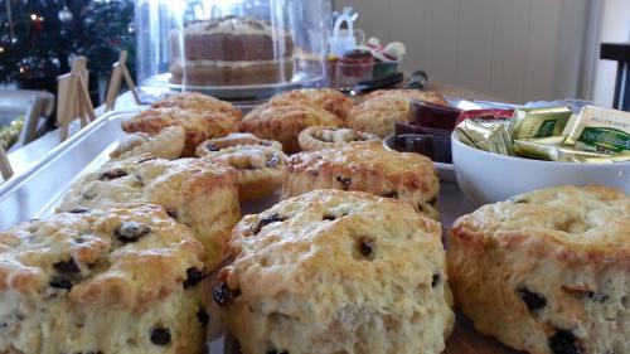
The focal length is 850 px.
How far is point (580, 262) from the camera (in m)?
0.318
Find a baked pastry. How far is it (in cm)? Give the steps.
Position in the image: (169, 190)
Endpoints: (81, 178), (240, 209)
Size in pixels = sqrt((240 - 81)^2 + (209 - 178)^2) = 162 px
Physical size: about 7.5 cm
Depth = focal length * physical size / size in pixels = 850 * 7.5 / 162 = 39.4 cm
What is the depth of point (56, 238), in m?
0.320
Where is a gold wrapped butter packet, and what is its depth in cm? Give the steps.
Position in the image: (553, 150)
Endpoints: (514, 145), (610, 158)
Size in pixels = sqrt((610 - 514)^2 + (158 - 145)^2) = 97 px
Physical size: about 4.4 cm
Depth = focal length * physical size / size in pixels = 850 * 4.4 / 97 = 38.6 cm
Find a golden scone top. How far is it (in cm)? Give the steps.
Position in the image: (330, 247)
Endpoints: (232, 255), (439, 237)
Size in pixels = sqrt((439 - 232)^2 + (255 - 237)^2) = 208 px
Physical size: about 7.9 cm
Depth = focal length * physical size / size in pixels = 850 * 7.9 / 208 = 32.3 cm
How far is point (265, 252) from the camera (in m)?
0.322
